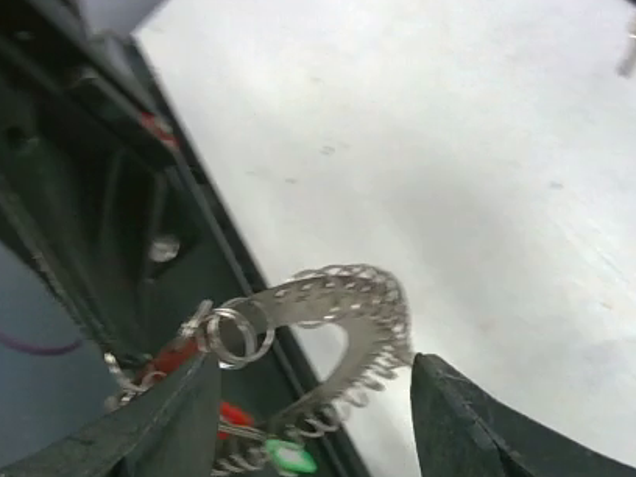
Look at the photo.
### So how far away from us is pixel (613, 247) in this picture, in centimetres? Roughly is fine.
39 centimetres.

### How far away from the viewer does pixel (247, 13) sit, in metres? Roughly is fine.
0.68 metres.

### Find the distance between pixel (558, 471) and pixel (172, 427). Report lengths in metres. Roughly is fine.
0.06 metres.

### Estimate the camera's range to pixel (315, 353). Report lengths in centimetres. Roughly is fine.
47 centimetres.

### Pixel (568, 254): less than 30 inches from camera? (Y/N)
Y.

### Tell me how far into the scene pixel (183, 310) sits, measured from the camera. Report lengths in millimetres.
554 millimetres.

